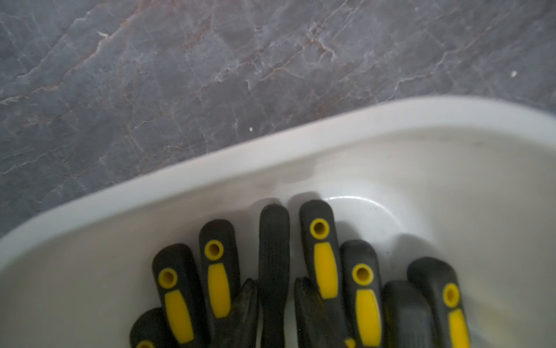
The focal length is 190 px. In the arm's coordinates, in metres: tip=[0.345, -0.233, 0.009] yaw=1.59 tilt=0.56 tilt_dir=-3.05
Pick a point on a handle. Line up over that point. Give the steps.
Handle: at (174, 268)
Where the gripper would land: (276, 286)
Gap right in the picture ≈ -0.044 m
Gap up in the picture ≈ 0.012 m
Picture right, in the arm's axes = (cos(yaw), sin(yaw)) = (cos(1.59), sin(1.59)) = (-0.019, 1.000)
Picture up, in the arm's axes = (-sin(yaw), cos(yaw)) = (-1.000, -0.019)
Move = gap right × picture right + gap up × picture up = -0.044 × (-0.019, 1.000) + 0.012 × (-1.000, -0.019) = (-0.011, -0.044) m
Goal = tip + move = (0.345, -0.233) + (-0.011, -0.044) = (0.334, -0.277) m
Distance to move = √((-0.011)² + (-0.044)²) = 0.045 m
Lined up before the move (within 0.02 m)? 0.045 ≥ 0.02, so no
